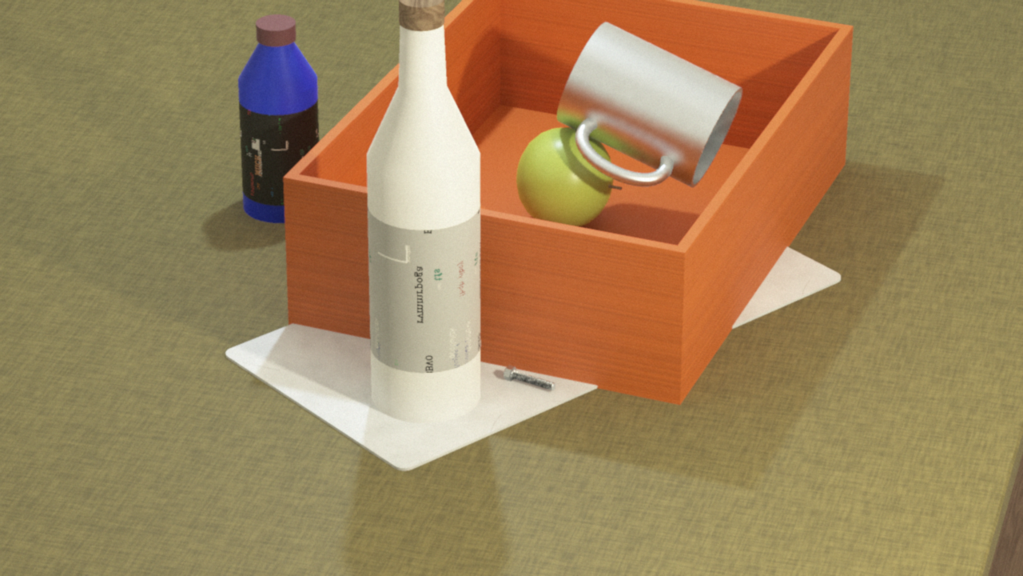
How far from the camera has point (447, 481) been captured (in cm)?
218.5

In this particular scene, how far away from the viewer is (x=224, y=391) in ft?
7.500

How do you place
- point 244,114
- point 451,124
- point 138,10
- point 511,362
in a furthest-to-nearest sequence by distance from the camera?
point 138,10, point 244,114, point 511,362, point 451,124

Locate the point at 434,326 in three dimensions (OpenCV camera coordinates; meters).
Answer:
(-0.052, 0.026, 2.209)

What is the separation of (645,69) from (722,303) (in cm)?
20.3

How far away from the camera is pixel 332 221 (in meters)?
2.312

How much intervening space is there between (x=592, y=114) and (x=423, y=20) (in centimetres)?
33.1

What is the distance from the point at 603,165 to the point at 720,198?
0.493 feet

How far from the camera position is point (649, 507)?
2.157 meters

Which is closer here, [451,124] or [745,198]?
[451,124]

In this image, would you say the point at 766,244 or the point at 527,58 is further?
the point at 527,58

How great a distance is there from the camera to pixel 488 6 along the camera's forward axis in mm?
2615

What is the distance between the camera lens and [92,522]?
2.140 meters

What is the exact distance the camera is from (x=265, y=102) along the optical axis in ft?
8.064

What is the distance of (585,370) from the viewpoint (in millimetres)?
2288

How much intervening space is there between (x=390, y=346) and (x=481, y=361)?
0.112 meters

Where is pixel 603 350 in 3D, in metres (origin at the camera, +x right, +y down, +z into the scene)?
(0.064, 0.044, 2.275)
